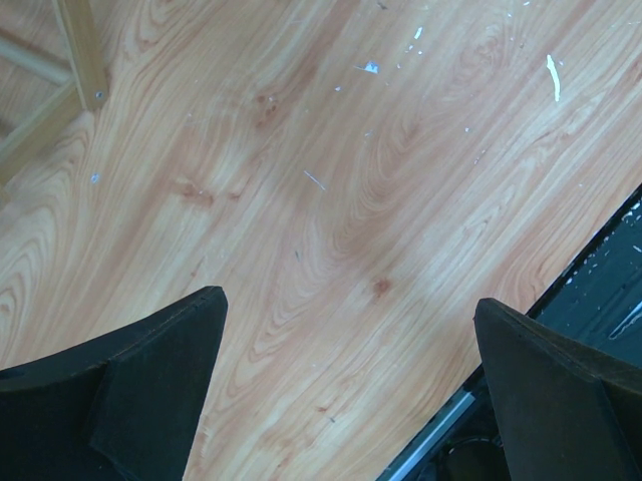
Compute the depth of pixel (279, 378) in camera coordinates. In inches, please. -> ~15.5 inches
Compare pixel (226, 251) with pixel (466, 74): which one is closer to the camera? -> pixel (466, 74)
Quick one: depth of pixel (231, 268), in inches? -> ~14.5 inches
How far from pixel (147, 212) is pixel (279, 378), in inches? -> ~7.2 inches
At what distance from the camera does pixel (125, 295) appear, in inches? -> ~15.0 inches
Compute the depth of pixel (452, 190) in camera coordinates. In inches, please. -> ~13.3 inches
